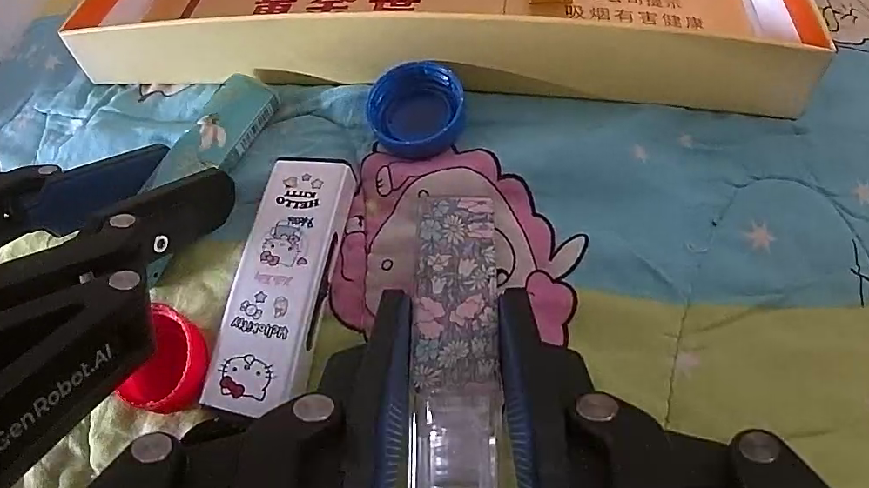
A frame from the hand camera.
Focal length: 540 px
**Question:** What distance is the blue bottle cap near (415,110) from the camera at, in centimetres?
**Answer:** 16.9

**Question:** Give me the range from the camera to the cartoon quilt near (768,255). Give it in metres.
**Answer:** 0.135

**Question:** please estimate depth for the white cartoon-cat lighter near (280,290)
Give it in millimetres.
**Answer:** 131

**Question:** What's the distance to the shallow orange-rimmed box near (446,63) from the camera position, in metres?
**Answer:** 0.170

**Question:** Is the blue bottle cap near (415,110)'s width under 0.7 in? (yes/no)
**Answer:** No.

